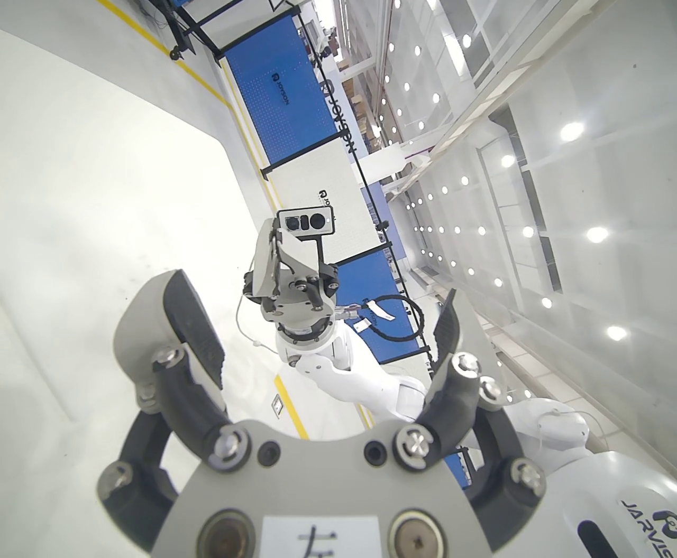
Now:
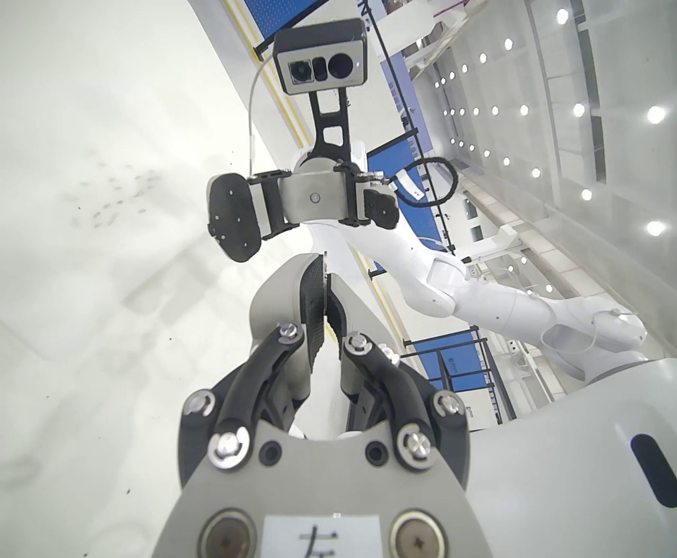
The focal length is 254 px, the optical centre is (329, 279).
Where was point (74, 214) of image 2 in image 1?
[121, 302]
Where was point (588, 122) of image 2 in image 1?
[538, 241]
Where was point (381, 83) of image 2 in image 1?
[361, 203]
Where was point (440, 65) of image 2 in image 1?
[411, 193]
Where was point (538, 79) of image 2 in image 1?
[491, 207]
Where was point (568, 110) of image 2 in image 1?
[519, 231]
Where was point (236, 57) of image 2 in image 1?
[247, 176]
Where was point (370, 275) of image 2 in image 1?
hidden
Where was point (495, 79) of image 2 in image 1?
[455, 206]
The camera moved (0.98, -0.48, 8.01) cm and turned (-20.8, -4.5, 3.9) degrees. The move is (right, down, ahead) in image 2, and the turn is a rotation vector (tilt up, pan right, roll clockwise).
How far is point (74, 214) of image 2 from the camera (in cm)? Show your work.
Match in image 1: (121, 302)
Lens distortion: too large to triangulate
Depth by eye ≈ 21.0 cm
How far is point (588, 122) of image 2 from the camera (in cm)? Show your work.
Match in image 1: (538, 241)
Lens distortion: too large to triangulate
Depth by eye ≈ 412.8 cm
